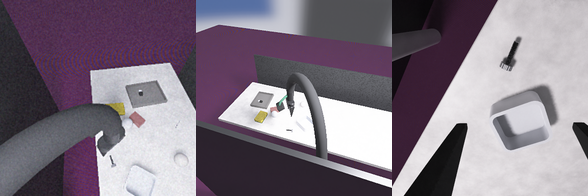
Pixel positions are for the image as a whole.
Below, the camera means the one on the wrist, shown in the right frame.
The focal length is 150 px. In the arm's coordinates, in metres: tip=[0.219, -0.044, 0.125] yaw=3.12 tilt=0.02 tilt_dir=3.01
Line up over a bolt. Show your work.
Bolt: pixel (506, 63)
Where the gripper would land: (505, 53)
Offset right in the image ~ 0.002 m
Offset up in the image ~ -0.015 m
Image right, in the arm's axes = (cos(yaw), sin(yaw)) = (cos(3.12), sin(3.12)) = (-1.000, 0.022)
Image up, in the arm's axes = (-sin(yaw), cos(yaw)) = (-0.022, -1.000)
Move = offset right * image right + offset up * image up = 0.002 * (-1.000, 0.022) + (-0.015) * (-0.022, -1.000) = (-0.002, 0.015) m
Goal = tip + move = (0.219, -0.044) + (-0.002, 0.015) = (0.217, -0.029) m
Distance to move = sqrt((-0.002)**2 + 0.015**2) = 0.015 m
Already lined up (within 0.02 m)? 0.015 < 0.02, so yes
